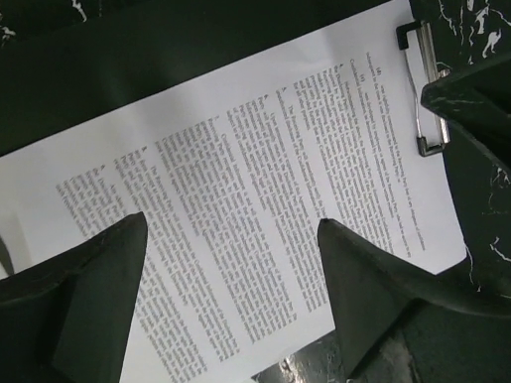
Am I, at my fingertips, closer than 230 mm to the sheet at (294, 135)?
yes

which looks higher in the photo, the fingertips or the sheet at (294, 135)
the sheet at (294, 135)

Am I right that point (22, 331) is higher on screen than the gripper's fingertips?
no

